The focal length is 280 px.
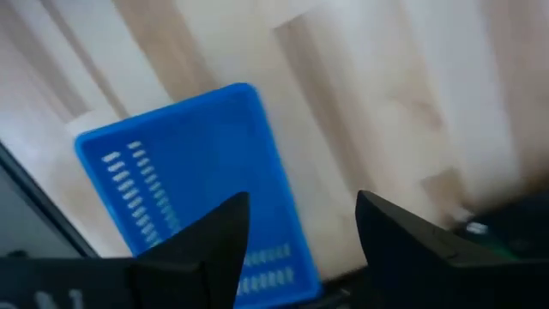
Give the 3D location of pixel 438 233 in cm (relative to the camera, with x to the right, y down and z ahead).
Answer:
(4.1, 2.0, 6.9)

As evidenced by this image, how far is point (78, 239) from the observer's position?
23.8 cm

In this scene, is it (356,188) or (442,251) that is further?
(356,188)

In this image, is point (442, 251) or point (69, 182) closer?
point (442, 251)

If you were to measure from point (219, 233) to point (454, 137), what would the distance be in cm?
21.5

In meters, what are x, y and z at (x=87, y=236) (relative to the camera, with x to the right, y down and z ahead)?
(-0.162, 0.070, 0.238)

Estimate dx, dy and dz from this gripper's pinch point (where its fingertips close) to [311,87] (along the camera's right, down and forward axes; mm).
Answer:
(17, -68, 95)

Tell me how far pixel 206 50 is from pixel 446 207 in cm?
23.0

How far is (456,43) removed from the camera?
0.646 feet

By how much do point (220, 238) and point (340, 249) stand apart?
19.9cm

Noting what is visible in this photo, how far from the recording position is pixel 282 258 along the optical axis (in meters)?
0.238

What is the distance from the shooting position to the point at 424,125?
0.214 m

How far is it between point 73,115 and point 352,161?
218 millimetres

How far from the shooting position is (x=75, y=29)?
191mm

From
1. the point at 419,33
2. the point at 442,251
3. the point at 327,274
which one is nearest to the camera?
the point at 442,251

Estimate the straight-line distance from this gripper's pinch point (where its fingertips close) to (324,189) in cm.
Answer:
12.3

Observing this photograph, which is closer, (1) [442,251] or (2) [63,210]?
(1) [442,251]

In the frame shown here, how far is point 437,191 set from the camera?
0.753 feet

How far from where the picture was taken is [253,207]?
22.9 cm

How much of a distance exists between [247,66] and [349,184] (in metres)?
0.122

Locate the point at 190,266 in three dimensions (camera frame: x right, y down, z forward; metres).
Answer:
(-0.017, 0.022, 0.055)

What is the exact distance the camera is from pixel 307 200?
0.231 metres

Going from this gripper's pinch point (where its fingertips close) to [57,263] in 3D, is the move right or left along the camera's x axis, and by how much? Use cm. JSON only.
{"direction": "left", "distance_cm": 3.9}

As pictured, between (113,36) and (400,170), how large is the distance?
23.6 centimetres

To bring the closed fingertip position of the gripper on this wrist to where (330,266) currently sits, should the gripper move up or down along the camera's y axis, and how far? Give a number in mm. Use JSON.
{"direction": "down", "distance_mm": 81}

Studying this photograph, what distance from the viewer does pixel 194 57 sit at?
19.8 centimetres

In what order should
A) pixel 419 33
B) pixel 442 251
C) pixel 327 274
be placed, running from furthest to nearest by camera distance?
1. pixel 327 274
2. pixel 419 33
3. pixel 442 251
